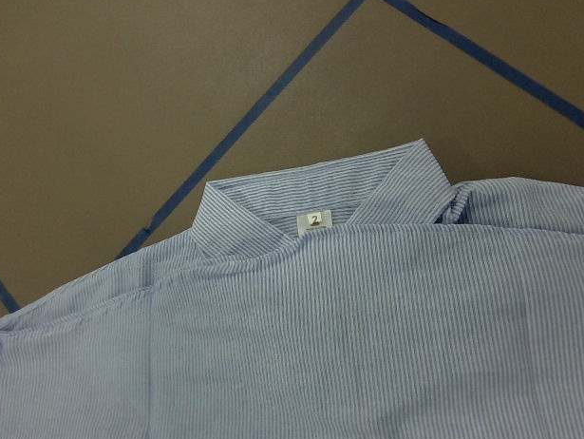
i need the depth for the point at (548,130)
About 11.4 inches from the camera.
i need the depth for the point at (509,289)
About 10.3 inches from the camera.
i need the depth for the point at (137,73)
About 15.1 inches from the camera.
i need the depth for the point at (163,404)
About 12.5 inches from the camera.
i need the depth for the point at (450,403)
About 10.2 inches from the camera.
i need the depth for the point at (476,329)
About 10.3 inches from the camera.
